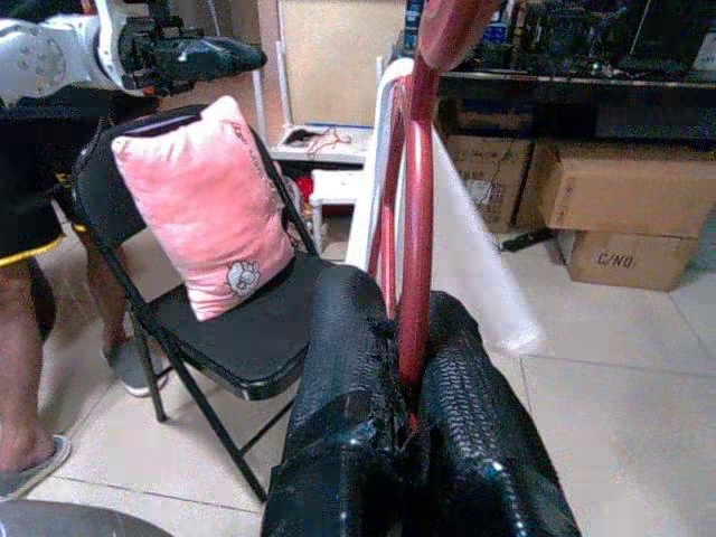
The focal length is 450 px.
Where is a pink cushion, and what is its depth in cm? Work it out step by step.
Position in the image: (197, 179)
Edges: (175, 130), (252, 294)
Apparent size = √((252 − 175)² + (294 − 130)²) = 181 px
Physical size ≈ 34.2 cm
Depth = focal length × physical size / apparent size = 450 × 34.2 / 181 = 85.0 cm
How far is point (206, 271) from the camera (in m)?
0.848
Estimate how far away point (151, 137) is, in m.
0.802
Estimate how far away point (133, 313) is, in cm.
90.3
